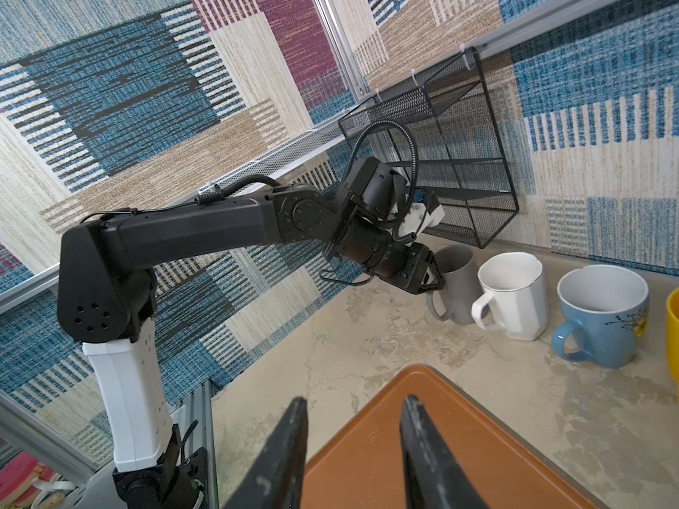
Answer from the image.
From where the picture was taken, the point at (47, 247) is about 61 cm away.
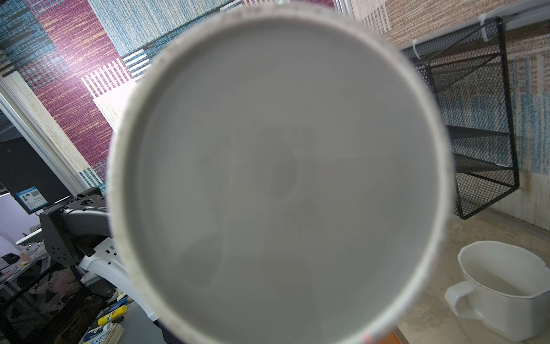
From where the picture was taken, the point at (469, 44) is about 33 cm away.
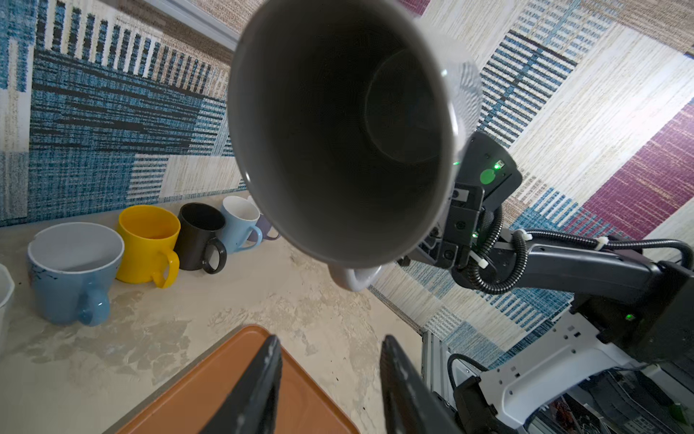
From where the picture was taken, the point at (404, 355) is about 8 cm away.
